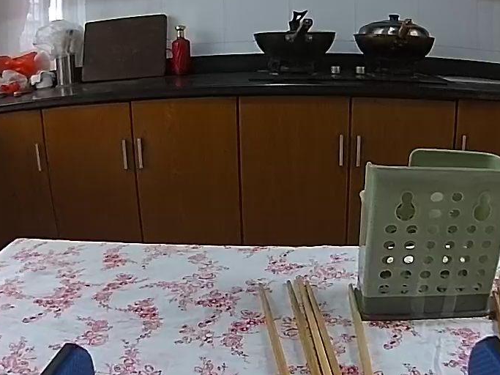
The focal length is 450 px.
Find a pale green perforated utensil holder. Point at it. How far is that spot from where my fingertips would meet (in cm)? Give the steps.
Where the fingertips would meet: pixel (281, 333), depth: about 13.1 cm
Pale green perforated utensil holder: pixel (435, 217), depth: about 35.4 cm
Forward = object depth - fingertip depth = 35.4 - 13.1 = 22.3 cm
Right of the fingertips: about 12.6 cm
Down from the fingertips: about -3.3 cm
Distance = sqrt(forward^2 + right^2 + down^2) = sqrt(22.3^2 + 12.6^2 + (-3.3)^2) = 25.8 cm
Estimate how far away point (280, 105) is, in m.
1.46
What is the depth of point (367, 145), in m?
1.50
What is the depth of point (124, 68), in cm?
188.7
